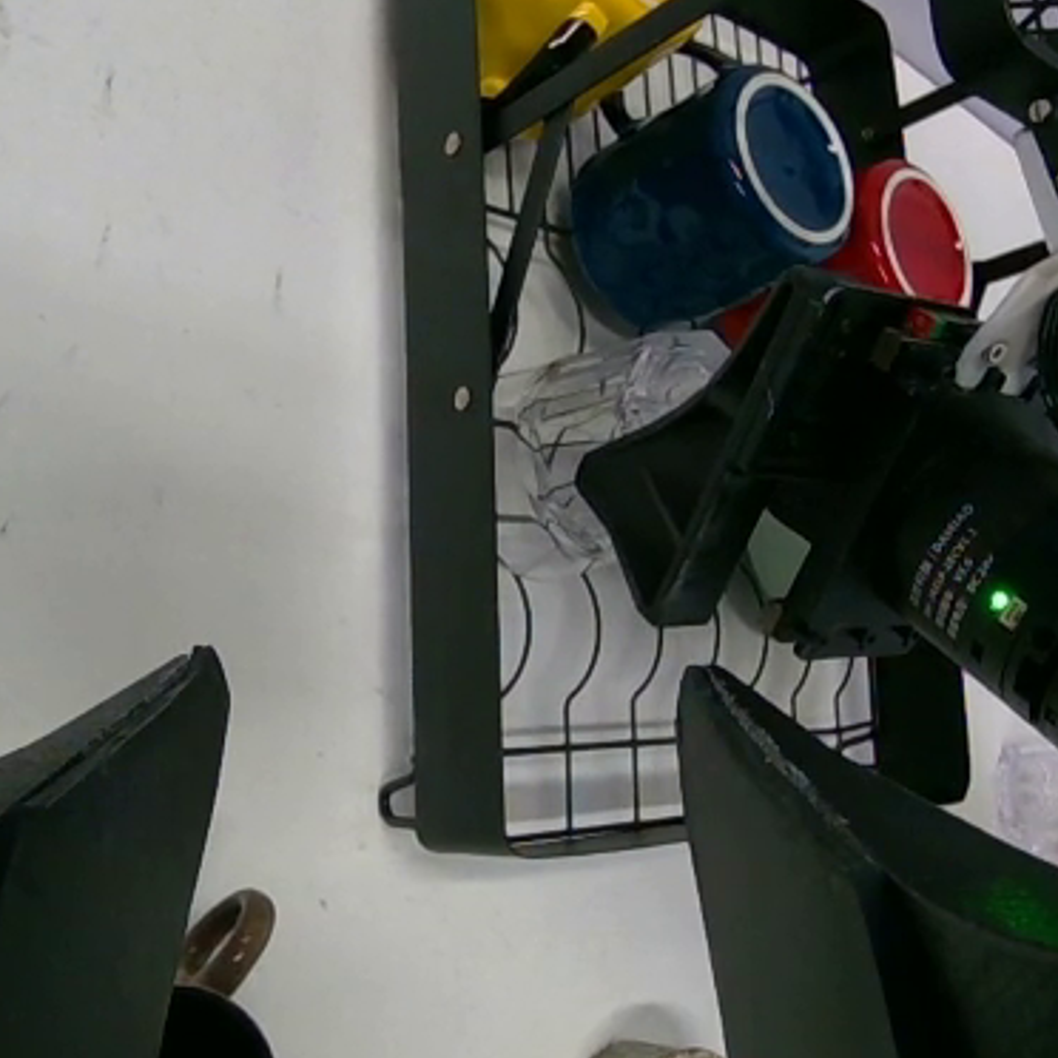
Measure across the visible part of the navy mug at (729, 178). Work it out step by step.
Physical span ≈ 11.5 cm
Edge pixels: (576, 254), (834, 128)
Apparent span = √((834 − 576)² + (254 − 128)²) = 287 px
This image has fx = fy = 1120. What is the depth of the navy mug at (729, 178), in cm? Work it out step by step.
Distance = focal length × physical span / apparent span = 1120 × 11.5 / 287 = 44.9 cm
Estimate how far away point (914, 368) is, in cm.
26.4
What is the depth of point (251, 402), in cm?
39.7
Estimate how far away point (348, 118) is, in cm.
44.1
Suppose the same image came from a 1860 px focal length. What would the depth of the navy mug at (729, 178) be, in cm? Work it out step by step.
Distance = focal length × physical span / apparent span = 1860 × 11.5 / 287 = 74.5 cm
